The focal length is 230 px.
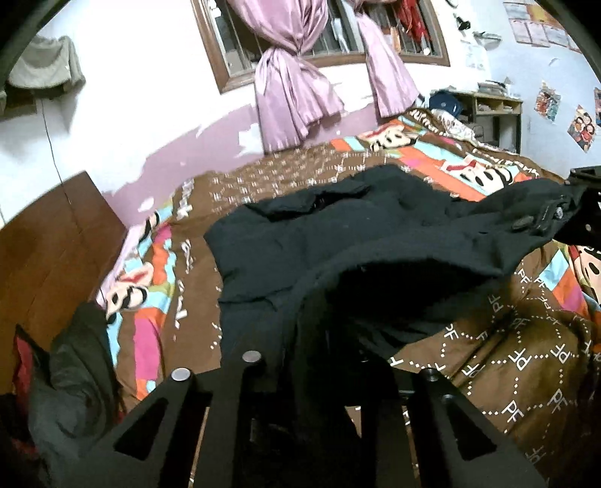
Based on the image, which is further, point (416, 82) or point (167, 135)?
point (416, 82)

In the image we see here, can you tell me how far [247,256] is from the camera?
0.393m

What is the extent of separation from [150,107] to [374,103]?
4.270 ft

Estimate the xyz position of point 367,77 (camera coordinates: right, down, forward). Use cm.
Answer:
(39.0, -106.9, 107.7)

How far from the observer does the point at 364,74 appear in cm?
106.4

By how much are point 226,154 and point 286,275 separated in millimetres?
1038

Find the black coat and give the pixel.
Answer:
(338, 240)

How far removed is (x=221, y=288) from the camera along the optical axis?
0.407 metres

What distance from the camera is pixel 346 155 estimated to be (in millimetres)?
714

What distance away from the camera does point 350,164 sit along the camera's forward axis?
0.677 m

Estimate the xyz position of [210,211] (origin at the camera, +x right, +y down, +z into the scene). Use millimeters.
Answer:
(-331, -144, 769)

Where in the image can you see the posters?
(546, 100)

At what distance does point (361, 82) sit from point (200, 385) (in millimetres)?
1533

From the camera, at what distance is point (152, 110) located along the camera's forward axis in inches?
33.24

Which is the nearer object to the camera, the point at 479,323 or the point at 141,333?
the point at 479,323

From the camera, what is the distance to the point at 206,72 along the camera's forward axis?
0.839 metres

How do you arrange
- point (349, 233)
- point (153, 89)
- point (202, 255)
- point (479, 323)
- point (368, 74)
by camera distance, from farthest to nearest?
point (368, 74), point (153, 89), point (202, 255), point (349, 233), point (479, 323)

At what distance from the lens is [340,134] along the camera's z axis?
1245 mm

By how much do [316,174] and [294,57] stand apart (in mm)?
841
